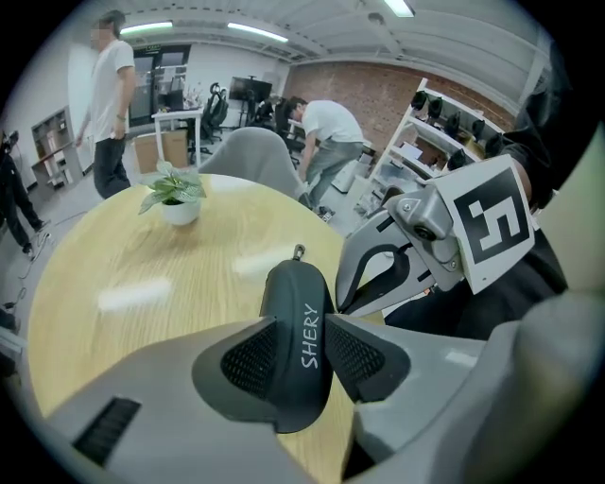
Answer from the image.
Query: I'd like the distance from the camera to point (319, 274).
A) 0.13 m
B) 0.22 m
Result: A
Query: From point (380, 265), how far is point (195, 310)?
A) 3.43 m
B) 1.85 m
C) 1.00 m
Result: B
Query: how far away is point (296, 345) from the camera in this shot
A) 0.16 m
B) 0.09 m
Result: B
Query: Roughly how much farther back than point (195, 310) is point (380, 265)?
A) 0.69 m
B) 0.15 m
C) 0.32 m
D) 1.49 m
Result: D
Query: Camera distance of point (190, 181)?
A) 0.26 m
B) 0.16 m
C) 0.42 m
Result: B
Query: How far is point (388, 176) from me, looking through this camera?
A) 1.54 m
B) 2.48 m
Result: A
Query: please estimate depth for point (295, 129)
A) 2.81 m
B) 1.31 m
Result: A
